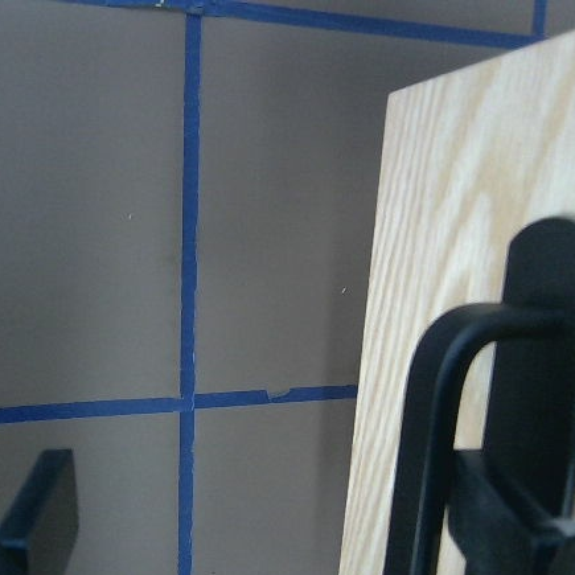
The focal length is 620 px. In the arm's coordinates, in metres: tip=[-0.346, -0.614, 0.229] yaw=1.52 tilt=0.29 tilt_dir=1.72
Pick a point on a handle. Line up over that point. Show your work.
Handle: pixel (428, 463)
Spot straight below the gripper: (136, 326)
Gap right in the picture ≈ 0.029 m
Gap up in the picture ≈ 0.009 m (measured in the arm's xy plane; from this camera angle, the point appears below the landing spot)
Picture right, in the arm's axes = (cos(yaw), sin(yaw)) = (cos(1.52), sin(1.52)) = (0.051, 0.999)
Picture up, in the arm's axes = (-sin(yaw), cos(yaw)) = (-0.999, 0.051)
Move = gap right * picture right + gap up * picture up = 0.029 * (0.051, 0.999) + 0.009 * (-0.999, 0.051) = (-0.008, 0.029) m
New position = tip + move = (-0.346, -0.614) + (-0.008, 0.029) = (-0.354, -0.585) m
Distance to move = sqrt((-0.008)^2 + 0.029^2) = 0.030 m
Lined up before the move (within 0.02 m)? 0.030 >= 0.02, so no
